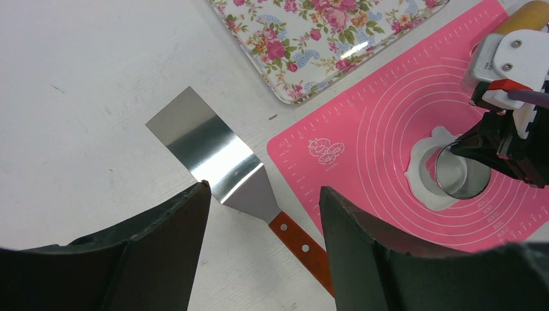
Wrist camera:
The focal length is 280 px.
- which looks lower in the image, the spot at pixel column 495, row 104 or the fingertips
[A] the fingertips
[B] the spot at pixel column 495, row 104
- [A] the fingertips
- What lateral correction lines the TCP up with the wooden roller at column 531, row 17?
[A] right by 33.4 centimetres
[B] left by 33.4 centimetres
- [A] right by 33.4 centimetres
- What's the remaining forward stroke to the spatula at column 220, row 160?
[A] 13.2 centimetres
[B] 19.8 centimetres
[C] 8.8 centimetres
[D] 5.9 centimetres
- [A] 13.2 centimetres
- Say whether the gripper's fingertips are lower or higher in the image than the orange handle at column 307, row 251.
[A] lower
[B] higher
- [B] higher
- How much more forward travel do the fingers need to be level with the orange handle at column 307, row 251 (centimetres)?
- 2.3 centimetres
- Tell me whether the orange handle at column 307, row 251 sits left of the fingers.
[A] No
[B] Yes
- [A] No
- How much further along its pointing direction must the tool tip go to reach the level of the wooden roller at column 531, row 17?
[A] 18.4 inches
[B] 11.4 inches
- [B] 11.4 inches
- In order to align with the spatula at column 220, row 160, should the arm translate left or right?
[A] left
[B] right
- [A] left
